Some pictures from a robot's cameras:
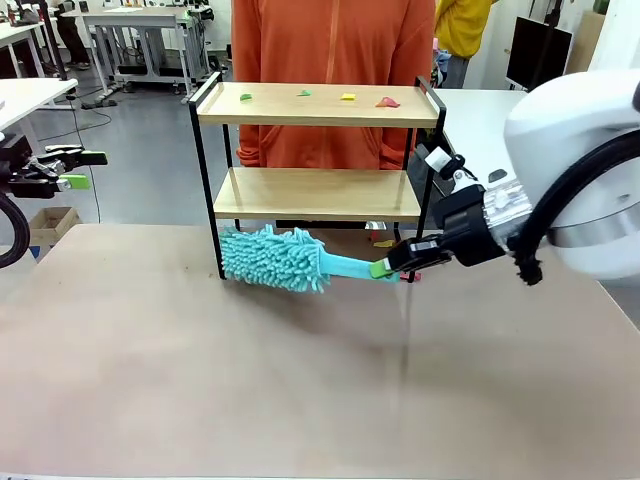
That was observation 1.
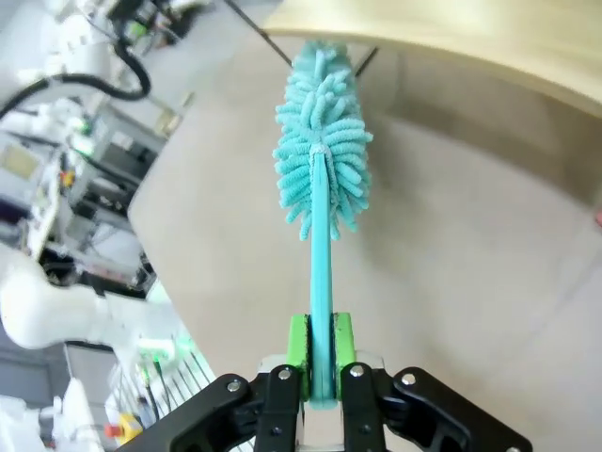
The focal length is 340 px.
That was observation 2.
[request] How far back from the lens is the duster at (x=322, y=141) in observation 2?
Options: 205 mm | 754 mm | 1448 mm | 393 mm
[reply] 205 mm
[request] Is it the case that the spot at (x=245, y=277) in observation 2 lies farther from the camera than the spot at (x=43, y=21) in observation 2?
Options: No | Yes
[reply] No
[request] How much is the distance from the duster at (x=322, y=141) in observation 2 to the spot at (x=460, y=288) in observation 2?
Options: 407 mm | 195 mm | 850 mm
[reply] 195 mm
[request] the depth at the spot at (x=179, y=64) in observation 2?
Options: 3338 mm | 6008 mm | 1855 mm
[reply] 3338 mm
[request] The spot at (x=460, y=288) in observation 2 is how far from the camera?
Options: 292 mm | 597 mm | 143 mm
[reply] 292 mm
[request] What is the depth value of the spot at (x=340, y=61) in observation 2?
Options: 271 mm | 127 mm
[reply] 271 mm
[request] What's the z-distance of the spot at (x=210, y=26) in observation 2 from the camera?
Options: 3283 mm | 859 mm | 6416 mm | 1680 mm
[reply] 3283 mm
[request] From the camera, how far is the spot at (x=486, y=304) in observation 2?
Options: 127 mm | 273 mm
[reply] 273 mm
